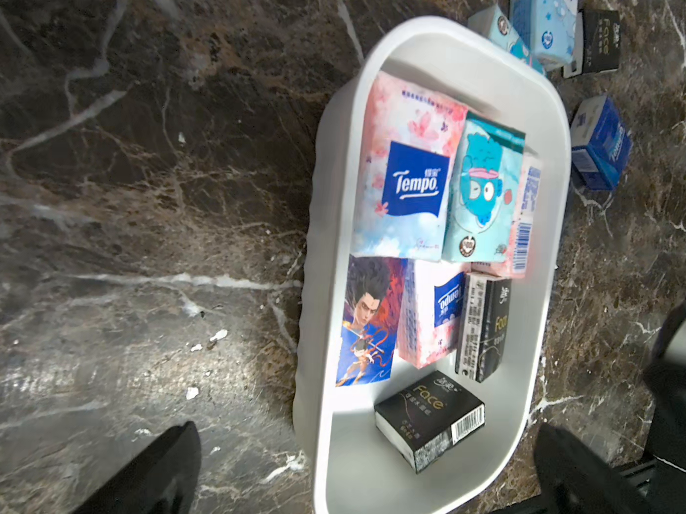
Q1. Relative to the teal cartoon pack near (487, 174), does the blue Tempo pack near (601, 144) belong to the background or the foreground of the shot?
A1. the background

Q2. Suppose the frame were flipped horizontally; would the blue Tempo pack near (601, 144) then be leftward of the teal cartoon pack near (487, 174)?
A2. yes

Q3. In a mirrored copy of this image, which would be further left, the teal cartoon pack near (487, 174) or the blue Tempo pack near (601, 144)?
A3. the blue Tempo pack

